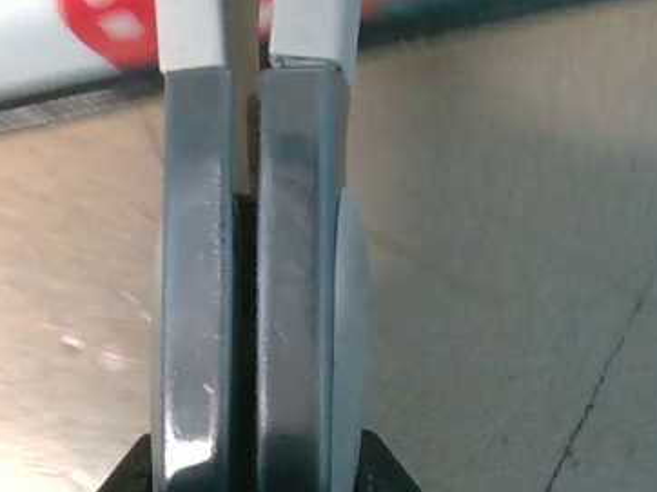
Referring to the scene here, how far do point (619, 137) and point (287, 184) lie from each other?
0.263 feet

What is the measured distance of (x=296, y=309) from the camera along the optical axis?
69 mm

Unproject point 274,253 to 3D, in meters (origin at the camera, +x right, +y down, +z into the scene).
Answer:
(-0.005, 0.001, 0.070)

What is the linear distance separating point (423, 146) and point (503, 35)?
2.4 centimetres

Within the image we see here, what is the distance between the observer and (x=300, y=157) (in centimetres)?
7.0

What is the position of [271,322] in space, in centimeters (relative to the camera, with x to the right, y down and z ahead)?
(-0.6, 0.7, 6.9)

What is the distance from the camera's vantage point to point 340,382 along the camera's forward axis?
7.1 centimetres

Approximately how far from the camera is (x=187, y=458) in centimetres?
7.0

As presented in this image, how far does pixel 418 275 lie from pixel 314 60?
2.47 inches

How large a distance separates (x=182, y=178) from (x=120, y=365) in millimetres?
64

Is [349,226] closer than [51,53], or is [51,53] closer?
[349,226]

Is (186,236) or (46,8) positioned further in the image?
(46,8)

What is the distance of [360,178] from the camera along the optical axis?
0.13m

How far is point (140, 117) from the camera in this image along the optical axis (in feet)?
0.41

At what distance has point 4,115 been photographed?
122mm

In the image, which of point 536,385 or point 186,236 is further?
point 536,385

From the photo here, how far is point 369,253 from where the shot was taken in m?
0.13

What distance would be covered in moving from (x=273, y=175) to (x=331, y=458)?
0.03 meters

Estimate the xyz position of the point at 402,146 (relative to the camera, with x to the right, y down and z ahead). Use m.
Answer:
(0.013, -0.017, 0.126)

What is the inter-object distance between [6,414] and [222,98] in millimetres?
84

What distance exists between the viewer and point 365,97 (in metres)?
0.13
